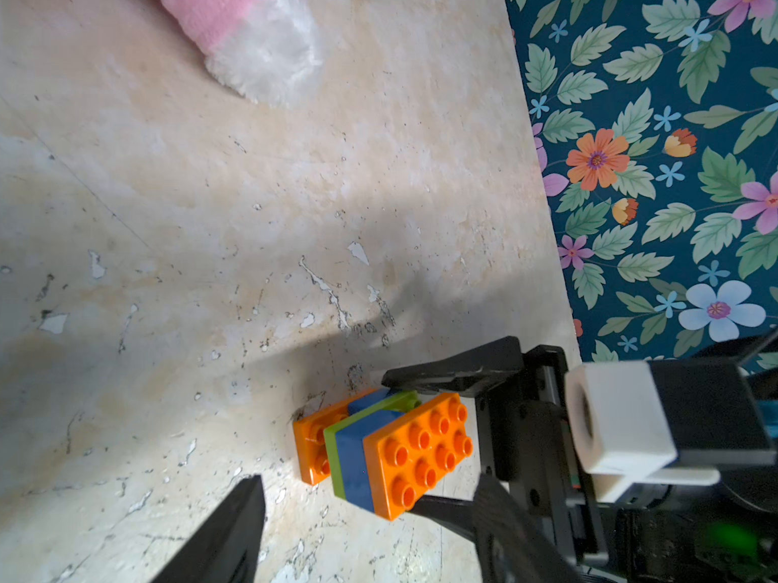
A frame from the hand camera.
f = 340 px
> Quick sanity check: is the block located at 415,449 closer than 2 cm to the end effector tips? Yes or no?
no
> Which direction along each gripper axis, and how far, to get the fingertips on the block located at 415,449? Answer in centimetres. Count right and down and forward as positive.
[1.8, 3.2, 4.2]
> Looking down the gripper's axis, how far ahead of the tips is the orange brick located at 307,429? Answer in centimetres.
7.1
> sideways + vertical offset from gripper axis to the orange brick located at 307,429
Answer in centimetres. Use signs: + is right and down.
[-3.6, 5.1]
